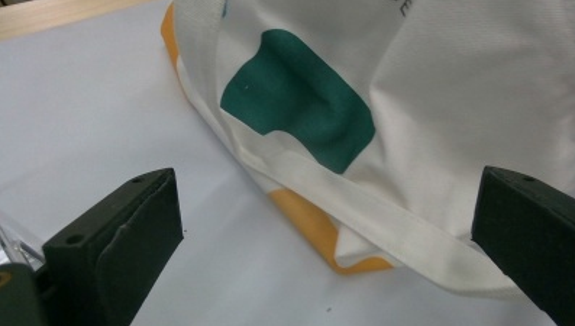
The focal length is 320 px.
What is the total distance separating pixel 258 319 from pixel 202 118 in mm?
164

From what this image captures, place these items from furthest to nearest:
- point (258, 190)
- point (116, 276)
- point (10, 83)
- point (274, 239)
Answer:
point (10, 83), point (258, 190), point (274, 239), point (116, 276)

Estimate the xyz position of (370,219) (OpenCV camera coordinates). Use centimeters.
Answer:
(4.4, 3.0, 16.6)

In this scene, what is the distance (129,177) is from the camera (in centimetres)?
22.9

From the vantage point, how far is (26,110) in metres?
0.25

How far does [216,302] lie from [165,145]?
0.413ft

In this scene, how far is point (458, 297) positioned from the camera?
20.3 centimetres

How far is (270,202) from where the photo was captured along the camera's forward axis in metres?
0.23

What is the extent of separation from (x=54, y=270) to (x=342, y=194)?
5.65 inches

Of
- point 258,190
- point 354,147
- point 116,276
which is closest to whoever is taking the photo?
point 116,276

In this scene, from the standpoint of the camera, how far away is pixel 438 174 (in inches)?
6.89

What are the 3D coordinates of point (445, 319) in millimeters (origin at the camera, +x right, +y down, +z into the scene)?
(99, 98, 195)

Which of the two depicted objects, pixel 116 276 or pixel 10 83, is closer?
pixel 116 276

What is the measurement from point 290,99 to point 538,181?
149mm

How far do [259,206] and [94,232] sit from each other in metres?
0.17

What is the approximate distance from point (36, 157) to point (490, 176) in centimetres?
27.8

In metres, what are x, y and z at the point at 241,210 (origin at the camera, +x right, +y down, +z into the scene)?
(-0.032, 0.034, 0.222)

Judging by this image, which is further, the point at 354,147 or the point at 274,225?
the point at 274,225

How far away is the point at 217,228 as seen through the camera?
0.699 feet

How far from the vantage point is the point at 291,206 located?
206 millimetres

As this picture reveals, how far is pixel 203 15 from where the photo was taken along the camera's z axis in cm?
16.1

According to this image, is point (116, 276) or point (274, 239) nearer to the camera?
point (116, 276)

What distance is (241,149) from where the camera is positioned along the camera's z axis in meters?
0.21
